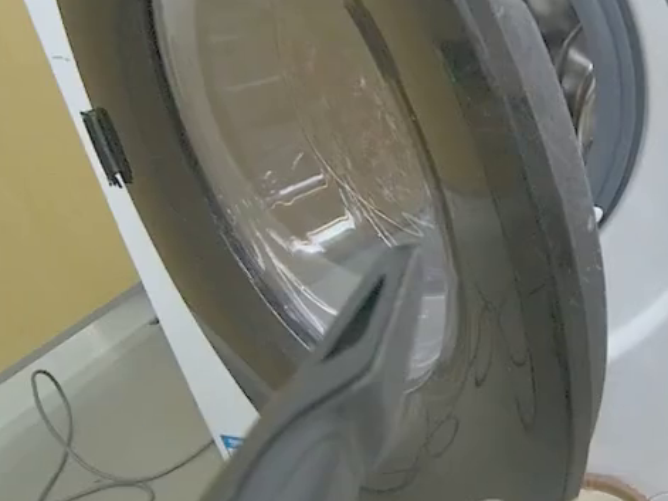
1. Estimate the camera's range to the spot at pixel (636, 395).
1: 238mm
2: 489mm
2
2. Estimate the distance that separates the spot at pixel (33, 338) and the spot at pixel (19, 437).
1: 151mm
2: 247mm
1
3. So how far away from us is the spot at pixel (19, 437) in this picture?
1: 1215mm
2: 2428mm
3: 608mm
1
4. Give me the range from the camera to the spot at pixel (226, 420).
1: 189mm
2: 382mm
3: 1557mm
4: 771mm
4
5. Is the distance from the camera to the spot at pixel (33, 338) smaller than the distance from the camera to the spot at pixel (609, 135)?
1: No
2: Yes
1
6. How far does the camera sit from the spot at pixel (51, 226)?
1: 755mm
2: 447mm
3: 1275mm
3
